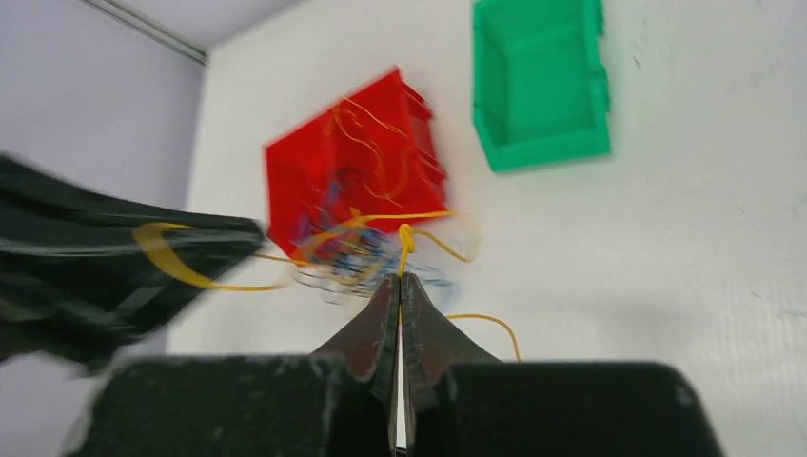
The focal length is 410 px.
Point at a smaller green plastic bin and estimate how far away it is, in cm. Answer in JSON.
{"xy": [541, 102], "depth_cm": 46.2}
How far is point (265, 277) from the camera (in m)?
0.661
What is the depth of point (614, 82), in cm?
42.7
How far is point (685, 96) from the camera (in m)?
0.390
